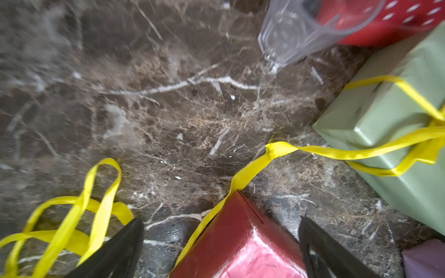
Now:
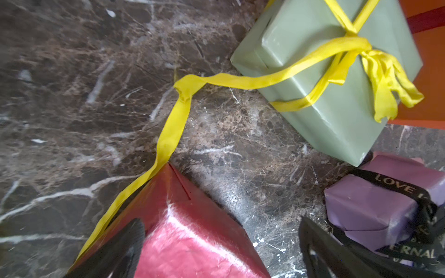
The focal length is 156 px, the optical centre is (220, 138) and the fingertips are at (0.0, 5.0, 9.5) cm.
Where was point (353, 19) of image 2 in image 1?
[440, 107]
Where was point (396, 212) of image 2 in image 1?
out of view
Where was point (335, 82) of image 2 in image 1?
[424, 161]
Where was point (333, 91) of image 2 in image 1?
[421, 166]
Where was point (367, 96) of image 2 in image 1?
out of view
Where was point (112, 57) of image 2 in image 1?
[229, 124]
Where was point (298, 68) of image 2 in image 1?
[387, 149]
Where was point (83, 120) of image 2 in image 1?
[205, 166]
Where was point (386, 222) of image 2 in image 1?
out of view
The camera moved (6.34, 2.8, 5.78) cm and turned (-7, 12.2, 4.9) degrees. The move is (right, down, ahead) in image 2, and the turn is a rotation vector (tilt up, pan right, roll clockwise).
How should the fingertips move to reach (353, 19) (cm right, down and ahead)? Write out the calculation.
In image 1: (440, 107)
Lens distortion: small, but non-square pixels can throw off triangulation
Depth ≈ 13.2 cm
Right of the camera ≈ 11.3 cm
Down from the camera ≈ -9.5 cm
Offset = (right, down, depth) − fingertips = (11.3, -9.5, 13.2) − (0.0, 5.0, 9.5) = (11.3, -14.5, 3.7) cm
Would the fingertips close on that exact spot? no
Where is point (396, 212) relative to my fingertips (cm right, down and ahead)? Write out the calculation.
In image 1: out of view, so can't triangulate
Depth ≈ 18.1 cm
Right of the camera ≈ 20.5 cm
Down from the camera ≈ 8.0 cm
Offset = (right, down, depth) − fingertips = (20.5, 8.0, 18.1) − (0.0, 5.0, 9.5) = (20.5, 3.0, 8.6) cm
Would the fingertips close on that exact spot? no
